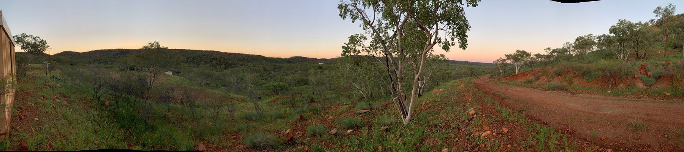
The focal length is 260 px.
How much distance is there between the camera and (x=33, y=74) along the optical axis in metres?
12.9

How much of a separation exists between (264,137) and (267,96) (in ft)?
66.1

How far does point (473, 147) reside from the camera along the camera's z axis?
5.80 m

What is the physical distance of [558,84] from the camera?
15562mm

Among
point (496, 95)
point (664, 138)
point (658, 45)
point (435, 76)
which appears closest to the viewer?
point (664, 138)

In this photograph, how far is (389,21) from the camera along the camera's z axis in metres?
7.17

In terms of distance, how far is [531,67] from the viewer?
35.8 meters

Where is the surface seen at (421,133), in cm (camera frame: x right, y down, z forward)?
(219, 159, 710)

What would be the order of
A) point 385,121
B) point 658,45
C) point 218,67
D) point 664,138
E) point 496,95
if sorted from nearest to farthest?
point 664,138, point 385,121, point 496,95, point 658,45, point 218,67

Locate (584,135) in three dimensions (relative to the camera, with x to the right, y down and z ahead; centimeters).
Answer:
(523, 128, 556)

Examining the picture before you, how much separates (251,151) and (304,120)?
3953mm

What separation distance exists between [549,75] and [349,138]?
1997 cm

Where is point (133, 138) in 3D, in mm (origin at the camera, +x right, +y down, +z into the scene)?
(-5882, 1770, 7281)

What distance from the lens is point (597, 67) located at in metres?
15.4

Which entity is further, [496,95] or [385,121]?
[496,95]

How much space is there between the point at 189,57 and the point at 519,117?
260 ft

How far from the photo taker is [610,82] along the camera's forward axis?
13.6 metres

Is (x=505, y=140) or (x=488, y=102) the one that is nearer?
(x=505, y=140)

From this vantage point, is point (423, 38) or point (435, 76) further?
point (435, 76)

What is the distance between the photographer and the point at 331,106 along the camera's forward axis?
49.1ft

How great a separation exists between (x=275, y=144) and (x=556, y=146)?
7.05m

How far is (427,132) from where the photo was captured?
23.5ft

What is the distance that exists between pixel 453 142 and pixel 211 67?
63.4 m
